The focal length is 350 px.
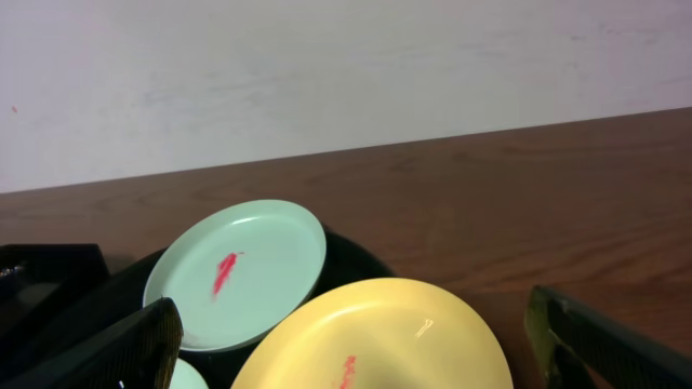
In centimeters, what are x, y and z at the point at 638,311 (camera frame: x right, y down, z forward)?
(23.0, 9.2, 27.0)

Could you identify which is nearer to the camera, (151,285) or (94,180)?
(151,285)

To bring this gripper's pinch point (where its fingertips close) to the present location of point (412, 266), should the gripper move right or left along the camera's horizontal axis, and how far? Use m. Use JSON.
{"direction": "right", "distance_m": 0.070}

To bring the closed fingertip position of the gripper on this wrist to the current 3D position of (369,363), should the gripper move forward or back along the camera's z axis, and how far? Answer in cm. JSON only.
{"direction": "forward", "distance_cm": 15.3}

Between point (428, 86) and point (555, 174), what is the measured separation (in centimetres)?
22.7

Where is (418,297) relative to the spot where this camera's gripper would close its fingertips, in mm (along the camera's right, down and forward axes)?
(59, 47, 178)

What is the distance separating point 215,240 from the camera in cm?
40.5

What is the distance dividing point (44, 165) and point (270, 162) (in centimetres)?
43.9

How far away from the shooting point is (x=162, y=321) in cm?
8.8

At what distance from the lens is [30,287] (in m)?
0.417

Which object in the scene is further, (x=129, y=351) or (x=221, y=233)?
(x=221, y=233)

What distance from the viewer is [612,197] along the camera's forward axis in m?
0.394

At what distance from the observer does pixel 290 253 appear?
36.1 cm

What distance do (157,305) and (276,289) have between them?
0.826 ft

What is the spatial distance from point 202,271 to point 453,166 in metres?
0.363

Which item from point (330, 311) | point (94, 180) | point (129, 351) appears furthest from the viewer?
point (94, 180)

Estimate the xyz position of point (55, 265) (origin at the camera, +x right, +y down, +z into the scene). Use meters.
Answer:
(-0.343, 0.086, 0.415)

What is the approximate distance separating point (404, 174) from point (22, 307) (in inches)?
19.39

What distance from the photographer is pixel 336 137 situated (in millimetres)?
603

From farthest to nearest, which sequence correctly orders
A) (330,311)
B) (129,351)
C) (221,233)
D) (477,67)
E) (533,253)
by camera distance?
(477,67), (221,233), (533,253), (330,311), (129,351)

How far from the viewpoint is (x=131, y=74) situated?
551mm

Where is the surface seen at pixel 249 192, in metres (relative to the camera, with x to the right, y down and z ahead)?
(-0.146, 0.000, 0.548)

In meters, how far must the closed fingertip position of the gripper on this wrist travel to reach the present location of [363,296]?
0.201

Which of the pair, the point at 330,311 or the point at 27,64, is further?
the point at 27,64

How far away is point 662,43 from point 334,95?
19.12 inches

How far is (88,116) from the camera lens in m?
0.599

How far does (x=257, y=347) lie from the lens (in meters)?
0.265
